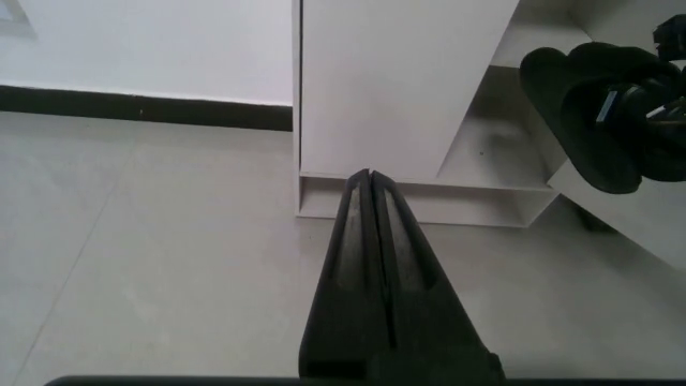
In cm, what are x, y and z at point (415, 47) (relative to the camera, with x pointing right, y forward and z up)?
(10.4, 46.3, 20.3)

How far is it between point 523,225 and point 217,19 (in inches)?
32.62

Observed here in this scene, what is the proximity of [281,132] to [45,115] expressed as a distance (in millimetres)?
585

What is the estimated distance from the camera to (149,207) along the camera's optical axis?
74.3cm

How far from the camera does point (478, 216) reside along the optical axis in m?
0.819

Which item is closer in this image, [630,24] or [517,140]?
[630,24]

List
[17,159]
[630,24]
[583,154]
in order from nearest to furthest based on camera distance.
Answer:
[583,154]
[630,24]
[17,159]

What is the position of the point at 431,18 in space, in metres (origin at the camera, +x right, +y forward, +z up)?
(0.119, 0.434, 0.228)

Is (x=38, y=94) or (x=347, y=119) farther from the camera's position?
(x=38, y=94)

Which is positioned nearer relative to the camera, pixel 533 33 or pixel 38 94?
pixel 533 33

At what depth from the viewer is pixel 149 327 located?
0.604 m

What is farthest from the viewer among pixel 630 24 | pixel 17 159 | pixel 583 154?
pixel 17 159

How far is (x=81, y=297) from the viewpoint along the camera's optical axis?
62.0cm

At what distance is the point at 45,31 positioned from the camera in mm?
716

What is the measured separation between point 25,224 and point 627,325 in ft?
4.158

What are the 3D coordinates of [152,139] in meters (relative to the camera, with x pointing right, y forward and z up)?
(-0.457, 0.847, 0.144)

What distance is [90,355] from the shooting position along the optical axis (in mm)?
569

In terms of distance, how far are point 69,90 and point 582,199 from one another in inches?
44.94

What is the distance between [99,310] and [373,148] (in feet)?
1.857

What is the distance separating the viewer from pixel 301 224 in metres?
0.764

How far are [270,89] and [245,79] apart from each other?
0.197ft

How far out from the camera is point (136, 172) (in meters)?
0.790

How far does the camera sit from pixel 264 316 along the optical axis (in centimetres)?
63.9
